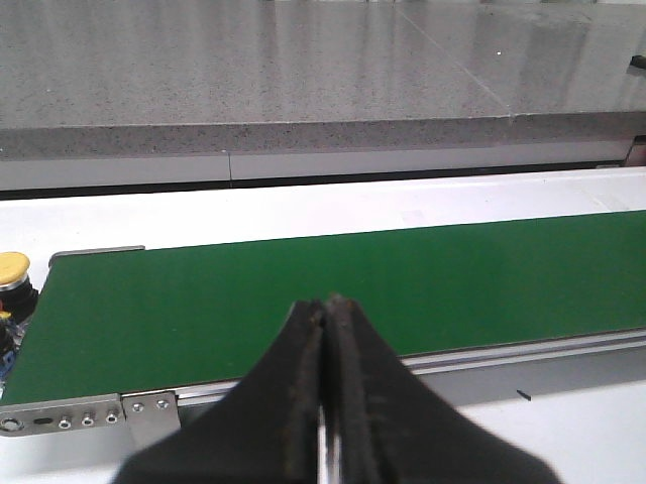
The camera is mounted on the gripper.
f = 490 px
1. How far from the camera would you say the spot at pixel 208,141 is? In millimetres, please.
Measured from the camera, the spot at pixel 208,141 is 610 mm away.
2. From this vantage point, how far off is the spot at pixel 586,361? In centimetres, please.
Along the camera's viewing axis, the spot at pixel 586,361 is 45.6 cm out.
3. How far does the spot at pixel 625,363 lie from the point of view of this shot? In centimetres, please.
In camera coordinates, the spot at pixel 625,363 has a depth of 45.6 cm.
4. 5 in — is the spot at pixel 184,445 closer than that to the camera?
yes
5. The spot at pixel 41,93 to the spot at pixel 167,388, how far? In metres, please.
The distance separating the spot at pixel 41,93 and the spot at pixel 167,388 is roughly 0.483 m.
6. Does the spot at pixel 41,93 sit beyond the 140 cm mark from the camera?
no
